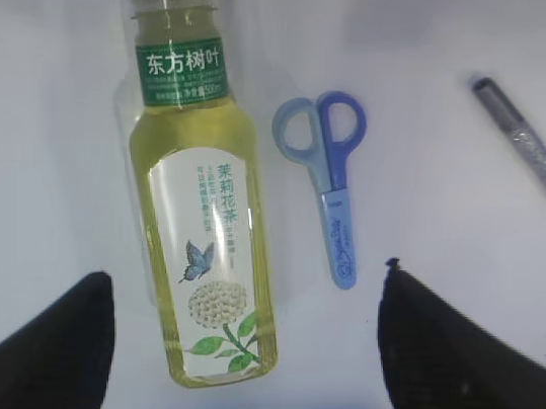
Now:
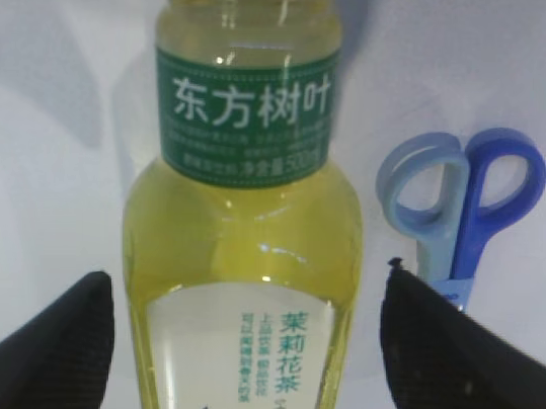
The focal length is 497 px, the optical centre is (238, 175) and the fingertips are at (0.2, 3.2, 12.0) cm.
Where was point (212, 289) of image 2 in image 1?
[179, 154]
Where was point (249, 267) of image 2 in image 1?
[196, 140]
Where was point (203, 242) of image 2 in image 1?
[170, 133]
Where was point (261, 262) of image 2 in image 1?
[202, 137]
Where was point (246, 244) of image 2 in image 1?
[192, 129]
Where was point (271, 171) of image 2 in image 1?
[198, 93]
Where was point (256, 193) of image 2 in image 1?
[193, 106]
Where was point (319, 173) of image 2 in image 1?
[224, 99]
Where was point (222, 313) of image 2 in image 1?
[186, 169]
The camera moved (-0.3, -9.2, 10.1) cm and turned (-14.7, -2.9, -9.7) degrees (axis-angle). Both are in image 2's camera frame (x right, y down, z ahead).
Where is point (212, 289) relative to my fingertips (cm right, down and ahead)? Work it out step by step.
Match in image 1: (179, 154)
Lens distortion: small
Without the rotation = (179, 154) rotated by (14.7, 2.9, 9.7) degrees = (218, 15)
Parallax in y = 15 - 289 = -274 px
Pixels from centre = 15 - 175 = -160 px
Depth = (focal length * move down - pixels from centre * move ahead) / parallax = (497 * (-9.2) - (-160) * 10.1) / (-274) = (-4572.4 - (-1616)) / (-274) = -2956.4 / (-274) = 10.8 cm
Right of the camera = (x - centre x) * depth / focal length = (212 - 238) * 10.8 / 497 = -0.6 cm
Down from the camera = (y - centre y) * depth / focal length = (289 - 175) * 10.8 / 497 = 2.5 cm
Offset = (right, down, depth) - fingertips = (-0.6, 2.5, 10.8) - (0.2, 3.2, 12.0) = (-0.8, -0.7, -1.2) cm
If I closed now, would that point be between the fingertips? maybe
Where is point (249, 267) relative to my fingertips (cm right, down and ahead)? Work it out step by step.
Match in image 1: (196, 140)
Lens distortion: small
Without the rotation = (196, 140) rotated by (14.7, 2.9, 9.7) degrees = (238, 2)
Parallax in y = 2 - 267 = -265 px
Pixels from centre = 2 - 175 = -173 px
Depth = (focal length * move down - pixels from centre * move ahead) / parallax = (497 * (-9.2) - (-173) * 10.1) / (-265) = (-4572.4 - (-1747.3)) / (-265) = -2825.1 / (-265) = 10.7 cm
Right of the camera = (x - centre x) * depth / focal length = (249 - 238) * 10.7 / 497 = 0.2 cm
Down from the camera = (y - centre y) * depth / focal length = (267 - 175) * 10.7 / 497 = 2.0 cm
Offset = (right, down, depth) - fingertips = (0.2, 2.0, 10.7) - (0.2, 3.2, 12.0) = (0.0, -1.2, -1.3) cm
If I closed now, would that point be between the fingertips? maybe
